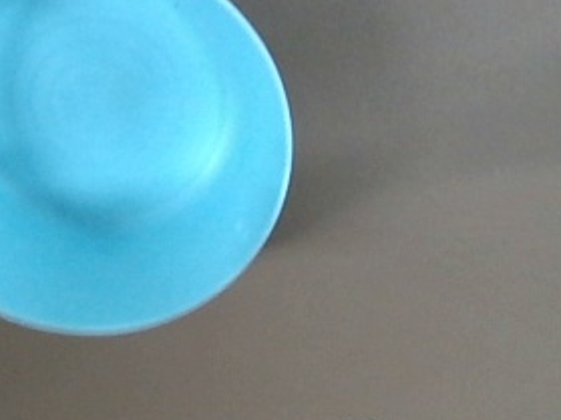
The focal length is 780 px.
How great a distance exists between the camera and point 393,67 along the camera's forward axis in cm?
25.6

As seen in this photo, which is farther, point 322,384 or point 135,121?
point 322,384

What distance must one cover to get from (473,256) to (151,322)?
120 mm

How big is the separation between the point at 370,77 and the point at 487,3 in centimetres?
4.2

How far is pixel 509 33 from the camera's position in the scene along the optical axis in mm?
254

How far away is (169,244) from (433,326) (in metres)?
0.10

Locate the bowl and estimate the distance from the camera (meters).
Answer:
(79, 131), 0.255 meters

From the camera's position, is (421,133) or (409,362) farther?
(409,362)

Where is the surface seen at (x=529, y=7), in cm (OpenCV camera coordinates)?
(7.7, -6.3, 25.1)

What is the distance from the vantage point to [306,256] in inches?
11.14

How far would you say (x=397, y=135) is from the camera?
0.873 feet

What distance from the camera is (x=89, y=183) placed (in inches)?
10.36

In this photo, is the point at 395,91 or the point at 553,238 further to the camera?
the point at 553,238

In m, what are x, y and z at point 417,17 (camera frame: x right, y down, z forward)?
(0.042, -0.061, 0.249)

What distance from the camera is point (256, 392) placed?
0.31 m

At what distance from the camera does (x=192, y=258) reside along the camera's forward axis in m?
0.25

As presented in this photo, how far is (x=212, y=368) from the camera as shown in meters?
0.30

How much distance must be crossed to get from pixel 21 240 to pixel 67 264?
18 mm
